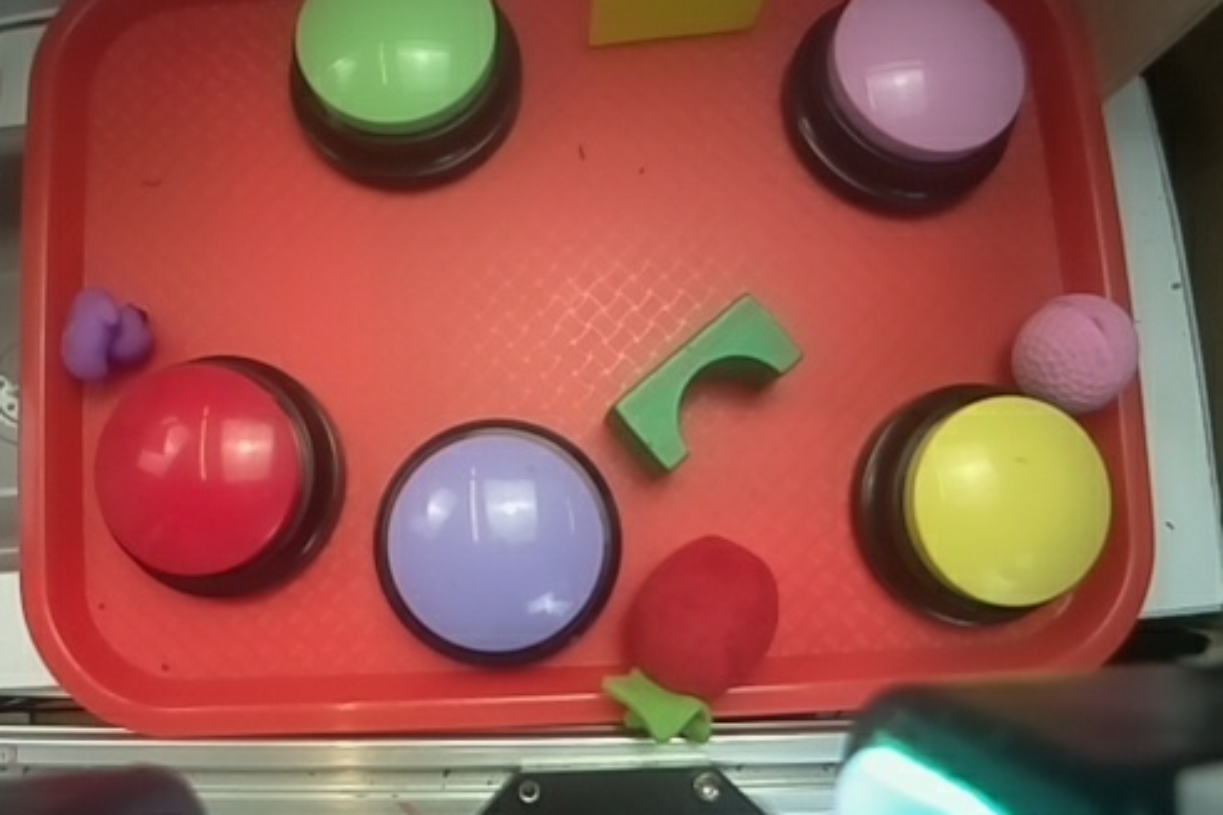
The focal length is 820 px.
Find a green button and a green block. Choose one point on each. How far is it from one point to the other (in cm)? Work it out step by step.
Green button: pixel (398, 18), depth: about 27.4 cm
Green block: pixel (746, 346), depth: about 28.3 cm
Offset in the image plane: about 16.4 cm
Depth offset = 28.3 - 27.4 = 0.9 cm
Total distance = sqrt(offset in the image plane^2 + depth offset^2) = sqrt(16.4^2 + 0.9^2) = 16.4 cm
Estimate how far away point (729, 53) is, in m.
0.314
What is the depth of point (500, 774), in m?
0.284
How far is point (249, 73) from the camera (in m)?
0.308
